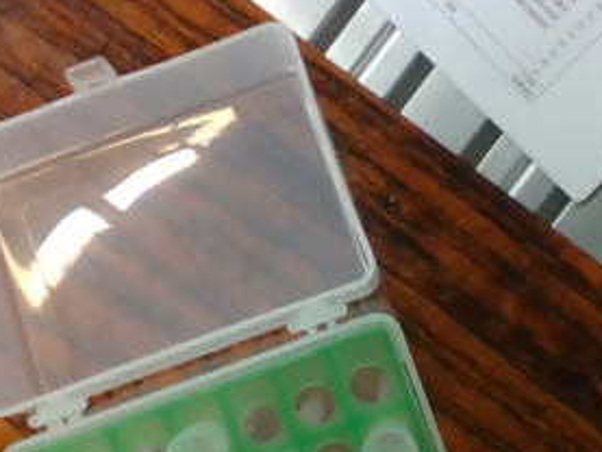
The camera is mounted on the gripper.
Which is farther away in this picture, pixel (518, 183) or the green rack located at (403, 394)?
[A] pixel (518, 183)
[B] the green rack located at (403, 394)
[A] pixel (518, 183)
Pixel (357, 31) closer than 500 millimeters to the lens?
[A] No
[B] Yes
[B] Yes
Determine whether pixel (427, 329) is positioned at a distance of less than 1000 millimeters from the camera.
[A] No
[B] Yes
[B] Yes
